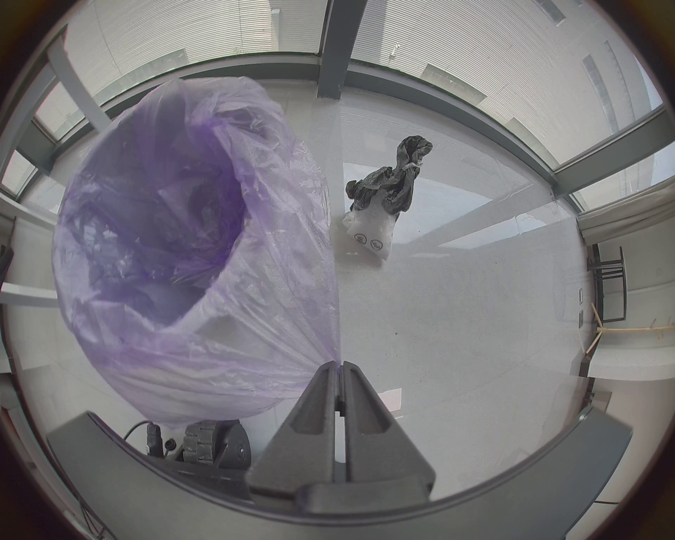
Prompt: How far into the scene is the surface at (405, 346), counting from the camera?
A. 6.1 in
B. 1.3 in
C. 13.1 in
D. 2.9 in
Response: C

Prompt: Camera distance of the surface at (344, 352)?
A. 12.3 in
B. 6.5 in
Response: A

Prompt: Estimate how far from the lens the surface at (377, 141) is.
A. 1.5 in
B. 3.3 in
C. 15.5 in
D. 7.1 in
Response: C

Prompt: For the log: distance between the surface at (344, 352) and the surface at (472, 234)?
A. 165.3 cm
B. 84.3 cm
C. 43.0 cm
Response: C

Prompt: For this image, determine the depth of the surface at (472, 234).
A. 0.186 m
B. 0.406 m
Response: B

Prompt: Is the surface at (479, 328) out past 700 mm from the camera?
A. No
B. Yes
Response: A

